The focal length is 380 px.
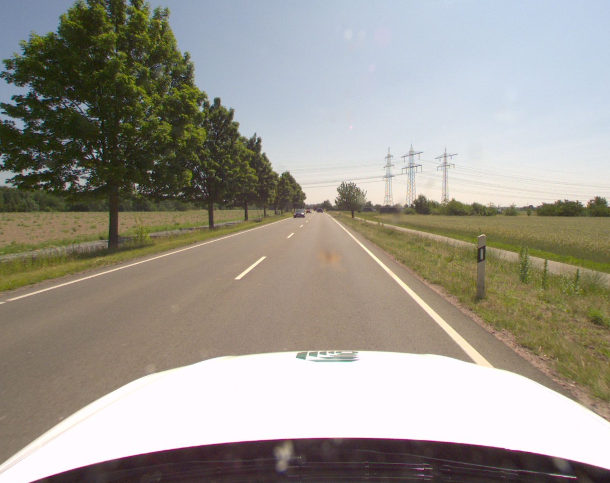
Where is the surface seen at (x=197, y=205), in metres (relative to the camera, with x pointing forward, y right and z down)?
(34.36, -9.58, -3.26)

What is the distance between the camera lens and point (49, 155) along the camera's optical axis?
14.9m

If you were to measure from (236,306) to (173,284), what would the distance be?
2.43m

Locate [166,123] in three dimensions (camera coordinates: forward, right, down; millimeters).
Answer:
(15394, -5606, -4753)

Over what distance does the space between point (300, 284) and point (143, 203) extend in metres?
12.5

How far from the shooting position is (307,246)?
1582 centimetres

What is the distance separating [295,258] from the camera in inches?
461

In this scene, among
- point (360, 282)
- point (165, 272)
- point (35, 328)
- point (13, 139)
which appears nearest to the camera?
point (35, 328)

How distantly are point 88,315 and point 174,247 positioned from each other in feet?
34.8

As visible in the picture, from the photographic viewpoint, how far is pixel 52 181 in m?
16.0

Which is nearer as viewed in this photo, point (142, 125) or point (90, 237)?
point (142, 125)

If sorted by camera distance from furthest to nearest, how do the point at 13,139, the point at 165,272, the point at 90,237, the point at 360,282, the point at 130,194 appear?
the point at 90,237, the point at 130,194, the point at 13,139, the point at 165,272, the point at 360,282

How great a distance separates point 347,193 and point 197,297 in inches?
2447

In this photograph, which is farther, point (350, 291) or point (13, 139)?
point (13, 139)

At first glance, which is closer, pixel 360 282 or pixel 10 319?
pixel 10 319

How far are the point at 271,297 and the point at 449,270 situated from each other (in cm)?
508

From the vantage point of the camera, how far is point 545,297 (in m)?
7.00

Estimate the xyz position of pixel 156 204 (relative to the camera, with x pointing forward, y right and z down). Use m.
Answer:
(18.11, -6.92, -1.72)

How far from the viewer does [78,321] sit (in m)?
5.59

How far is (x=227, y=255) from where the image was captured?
13.2m

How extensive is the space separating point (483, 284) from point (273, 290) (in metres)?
4.20

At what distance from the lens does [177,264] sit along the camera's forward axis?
11.1 meters

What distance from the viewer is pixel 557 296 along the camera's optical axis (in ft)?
23.4
